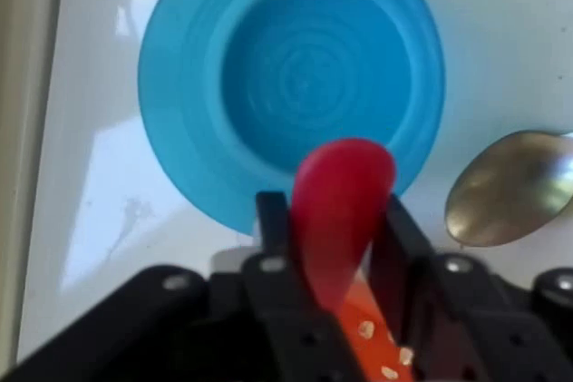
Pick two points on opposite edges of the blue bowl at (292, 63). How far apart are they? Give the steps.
True span ≈ 11.9 cm
Opposite edges: (141, 109), (436, 31)
Span in the image = √((436 − 141)² + (109 − 31)²) = 305 px
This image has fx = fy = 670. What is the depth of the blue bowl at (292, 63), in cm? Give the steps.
Distance = focal length × true span ÷ span in the image = 670 × 11.9 ÷ 305 = 26.1 cm
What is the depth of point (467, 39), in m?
0.256
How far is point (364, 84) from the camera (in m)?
0.274
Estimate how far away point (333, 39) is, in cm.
27.6
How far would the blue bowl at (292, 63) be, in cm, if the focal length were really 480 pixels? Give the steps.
Distance = focal length × true span ÷ span in the image = 480 × 11.9 ÷ 305 = 18.7 cm
